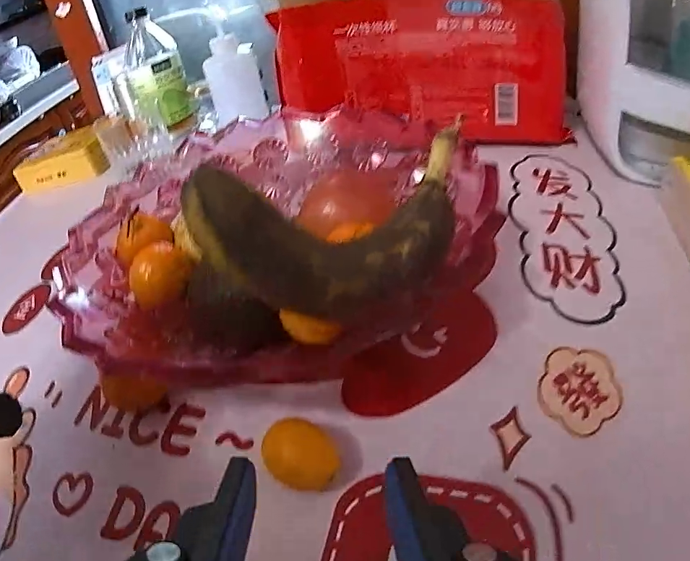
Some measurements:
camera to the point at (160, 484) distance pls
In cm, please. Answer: 19.4
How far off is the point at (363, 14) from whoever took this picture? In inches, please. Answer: 13.4
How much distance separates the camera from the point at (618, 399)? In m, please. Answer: 0.198
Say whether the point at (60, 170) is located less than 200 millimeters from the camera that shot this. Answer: no
